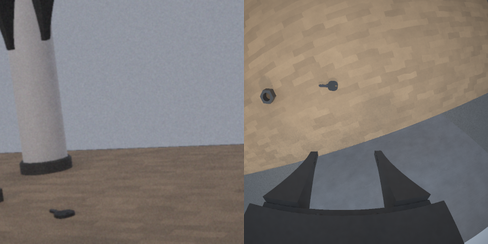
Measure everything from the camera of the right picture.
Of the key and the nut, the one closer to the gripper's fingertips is the key.
